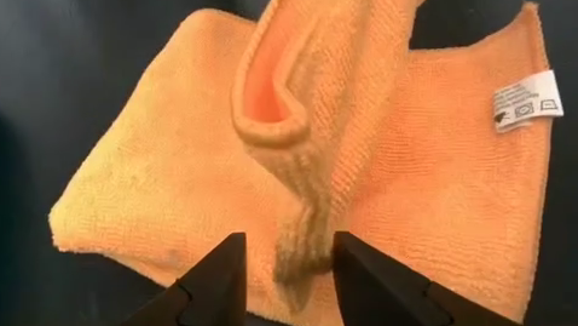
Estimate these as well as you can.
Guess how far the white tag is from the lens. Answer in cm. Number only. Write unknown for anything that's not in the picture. 16.4
